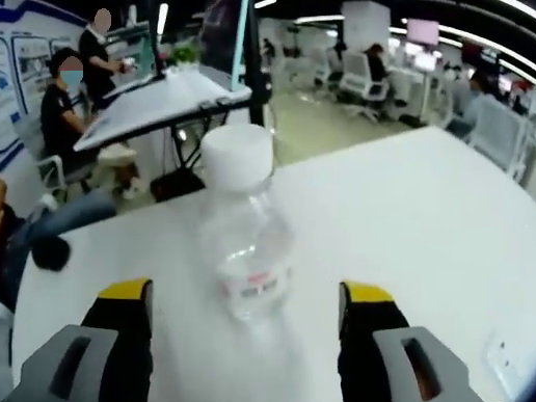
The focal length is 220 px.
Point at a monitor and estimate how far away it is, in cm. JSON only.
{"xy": [226, 8], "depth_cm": 25.9}
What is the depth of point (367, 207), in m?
0.293
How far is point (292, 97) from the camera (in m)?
3.500
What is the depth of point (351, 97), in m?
2.600
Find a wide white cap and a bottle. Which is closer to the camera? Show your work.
Wide white cap: at (238, 157), depth ≈ 9.0 cm
Bottle: at (245, 232), depth ≈ 11.1 cm
Depths: 9.0 < 11.1
Answer: wide white cap
